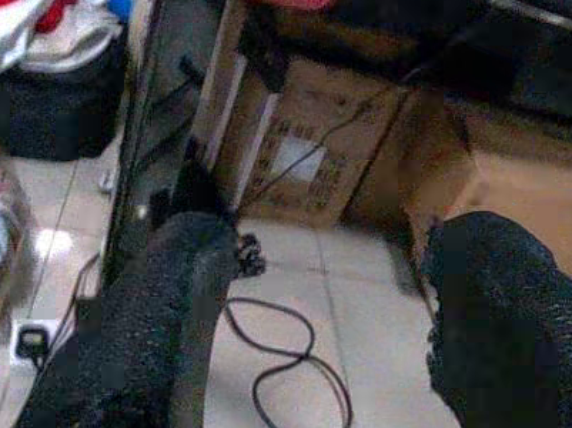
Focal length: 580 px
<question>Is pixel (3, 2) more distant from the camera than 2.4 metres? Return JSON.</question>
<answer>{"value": false}</answer>
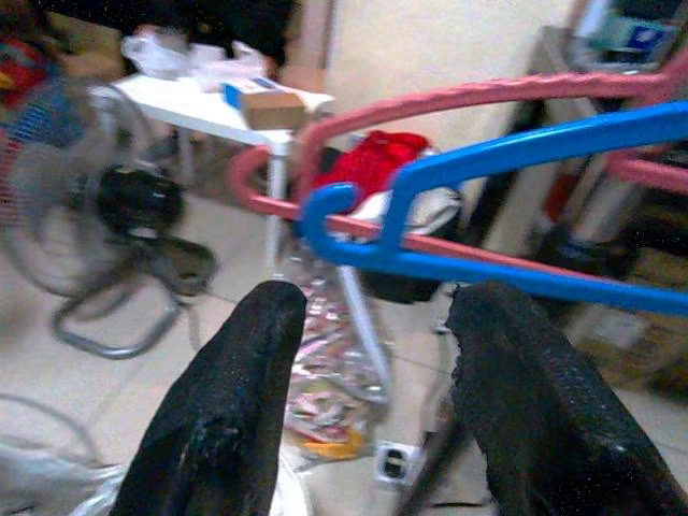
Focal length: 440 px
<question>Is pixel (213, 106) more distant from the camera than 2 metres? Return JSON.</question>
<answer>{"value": false}</answer>
